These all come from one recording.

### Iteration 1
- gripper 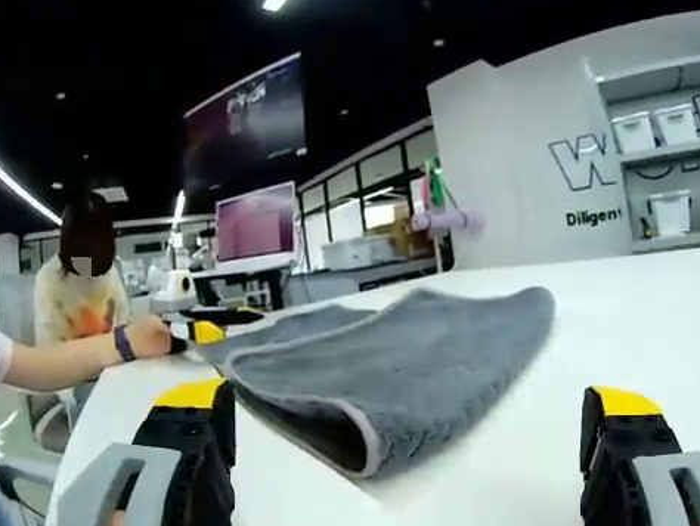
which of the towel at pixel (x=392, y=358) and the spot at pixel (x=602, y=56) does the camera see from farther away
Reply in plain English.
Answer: The spot at pixel (x=602, y=56).
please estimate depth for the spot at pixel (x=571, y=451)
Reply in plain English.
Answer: Its depth is about 11 centimetres.
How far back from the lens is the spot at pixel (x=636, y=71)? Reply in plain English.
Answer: The spot at pixel (x=636, y=71) sits about 105 centimetres away.
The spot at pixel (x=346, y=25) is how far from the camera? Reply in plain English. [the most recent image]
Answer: The camera is 205 centimetres from the spot at pixel (x=346, y=25).

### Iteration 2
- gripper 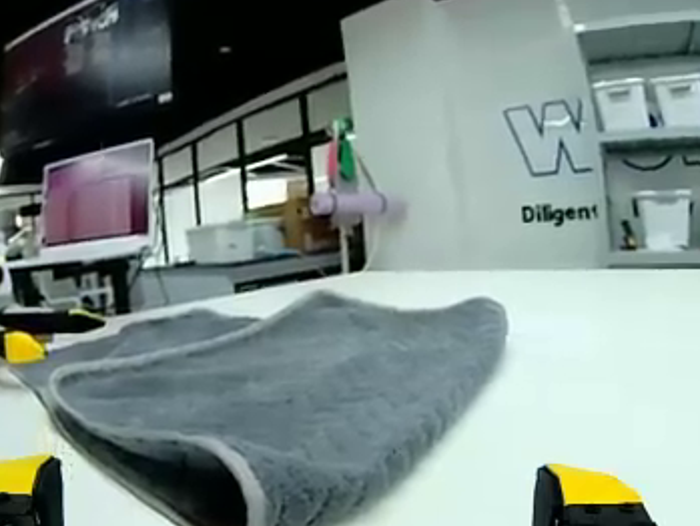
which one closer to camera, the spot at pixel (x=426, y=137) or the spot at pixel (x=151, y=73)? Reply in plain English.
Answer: The spot at pixel (x=151, y=73) sits closer.
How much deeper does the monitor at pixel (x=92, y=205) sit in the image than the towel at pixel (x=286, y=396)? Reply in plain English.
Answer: Around 61 centimetres deeper.
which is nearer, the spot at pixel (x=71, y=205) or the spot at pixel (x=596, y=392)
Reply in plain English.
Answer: Closer: the spot at pixel (x=596, y=392)
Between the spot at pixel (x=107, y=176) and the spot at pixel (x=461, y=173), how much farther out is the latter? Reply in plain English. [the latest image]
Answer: Just about 191 centimetres.
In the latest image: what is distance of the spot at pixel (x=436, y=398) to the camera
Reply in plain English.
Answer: That's 24 centimetres.
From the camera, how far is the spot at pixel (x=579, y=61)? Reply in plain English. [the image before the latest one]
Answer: Roughly 176 centimetres from the viewpoint.
